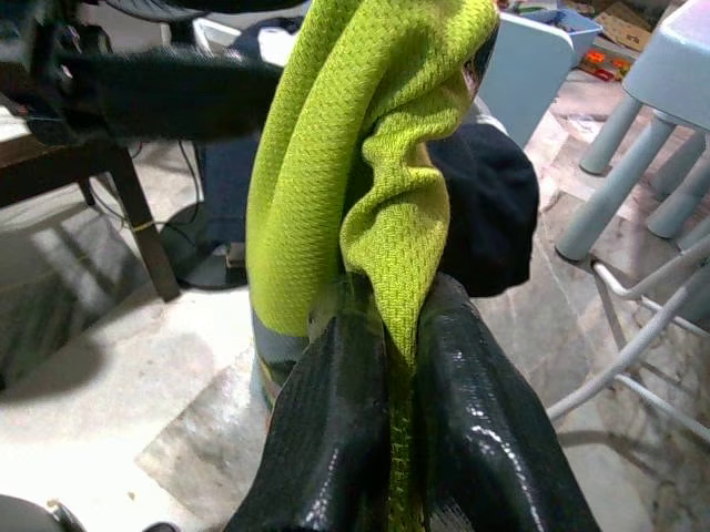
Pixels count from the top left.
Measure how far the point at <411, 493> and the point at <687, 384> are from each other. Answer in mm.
1156 mm

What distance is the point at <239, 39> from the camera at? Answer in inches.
19 in

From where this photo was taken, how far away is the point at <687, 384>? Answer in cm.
96 cm

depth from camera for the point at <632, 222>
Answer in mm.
1276 mm

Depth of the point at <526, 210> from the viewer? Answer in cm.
42 cm

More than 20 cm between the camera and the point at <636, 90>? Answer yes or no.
yes

